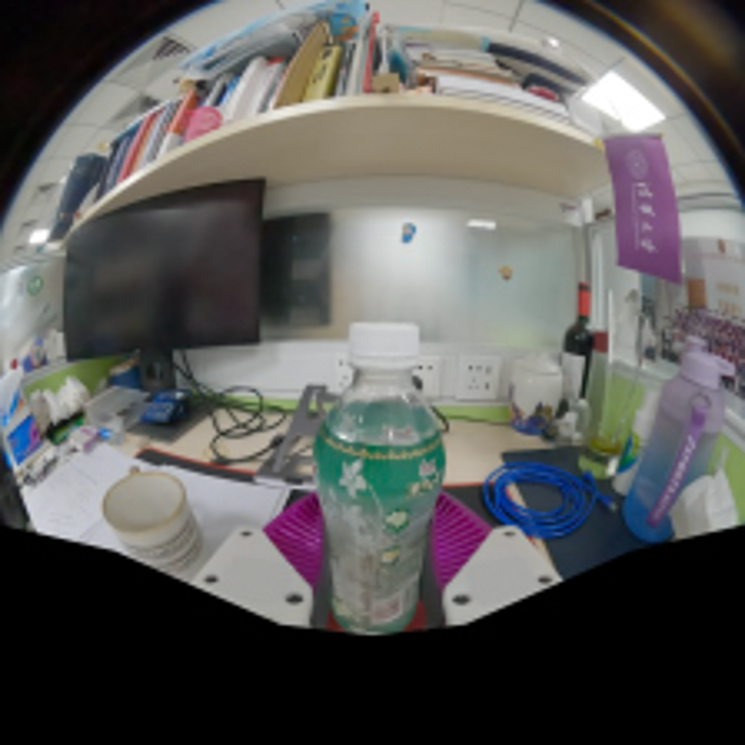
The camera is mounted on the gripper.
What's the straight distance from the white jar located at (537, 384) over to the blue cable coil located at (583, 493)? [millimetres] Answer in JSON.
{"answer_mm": 196}

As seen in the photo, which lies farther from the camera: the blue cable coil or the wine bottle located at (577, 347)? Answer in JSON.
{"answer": "wine bottle"}

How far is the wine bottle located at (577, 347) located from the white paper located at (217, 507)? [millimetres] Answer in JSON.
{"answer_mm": 601}

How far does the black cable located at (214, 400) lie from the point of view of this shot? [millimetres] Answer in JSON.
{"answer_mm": 572}

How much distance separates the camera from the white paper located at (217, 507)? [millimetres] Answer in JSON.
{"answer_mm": 274}

